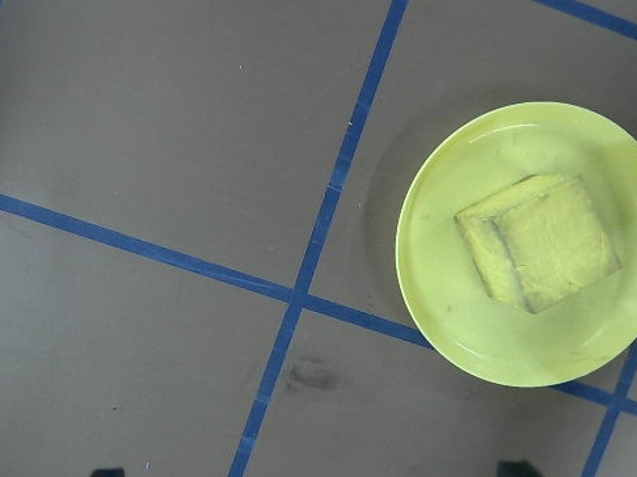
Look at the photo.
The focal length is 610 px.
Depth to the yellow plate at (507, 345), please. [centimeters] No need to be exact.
41 centimeters
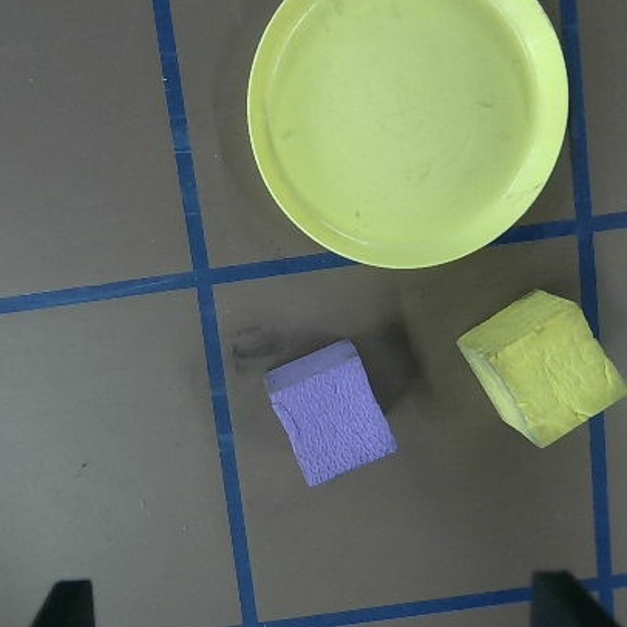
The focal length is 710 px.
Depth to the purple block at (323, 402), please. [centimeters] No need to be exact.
39 centimeters
